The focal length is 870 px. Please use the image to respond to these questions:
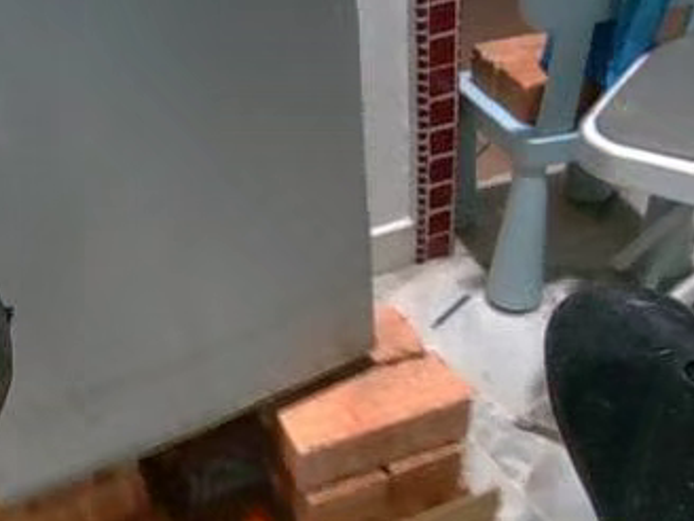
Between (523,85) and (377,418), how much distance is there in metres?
0.560

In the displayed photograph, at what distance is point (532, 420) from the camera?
118.9 cm

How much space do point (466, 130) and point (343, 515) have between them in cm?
66.8

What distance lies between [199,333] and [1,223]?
0.242 metres

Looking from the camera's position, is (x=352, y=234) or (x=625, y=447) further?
(x=352, y=234)

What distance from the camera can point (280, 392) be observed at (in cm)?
97.1

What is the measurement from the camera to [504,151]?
4.275 ft

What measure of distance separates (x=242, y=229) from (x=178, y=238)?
0.214 feet

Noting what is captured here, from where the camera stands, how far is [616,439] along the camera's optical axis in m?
0.092

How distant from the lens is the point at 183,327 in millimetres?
866

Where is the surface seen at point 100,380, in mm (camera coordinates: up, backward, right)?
(-122, -845, -250)

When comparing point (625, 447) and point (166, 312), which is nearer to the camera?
point (625, 447)

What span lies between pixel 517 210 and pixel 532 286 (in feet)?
0.410

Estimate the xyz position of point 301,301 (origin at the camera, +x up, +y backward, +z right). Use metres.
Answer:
(-0.045, -0.921, -0.051)

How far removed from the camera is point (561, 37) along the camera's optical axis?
1.135 m

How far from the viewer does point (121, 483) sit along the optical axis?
3.062 feet

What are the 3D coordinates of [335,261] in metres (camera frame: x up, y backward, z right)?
(-0.002, -0.920, -0.015)

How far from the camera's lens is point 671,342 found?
8.5 cm

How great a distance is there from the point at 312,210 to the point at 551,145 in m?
0.506

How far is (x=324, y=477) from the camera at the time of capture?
91.7 centimetres
